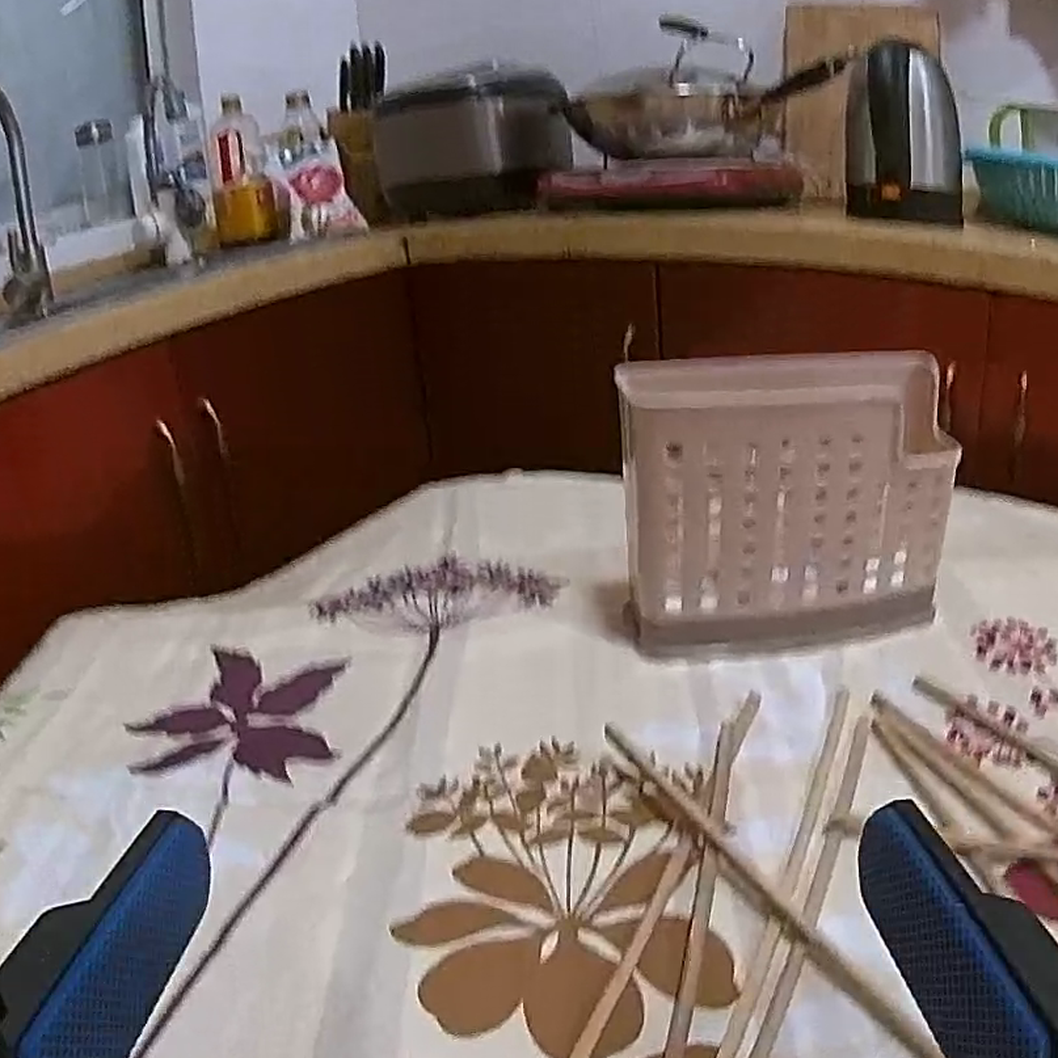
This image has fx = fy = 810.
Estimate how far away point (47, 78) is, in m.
1.074
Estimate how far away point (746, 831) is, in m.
0.323
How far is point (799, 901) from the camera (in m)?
0.287
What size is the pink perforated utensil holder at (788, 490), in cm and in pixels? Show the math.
Physical span ≈ 15.8 cm
Opposite edges: (784, 358), (800, 642)
Span in the image = √((800 − 784)² + (642 − 358)²) = 284 px
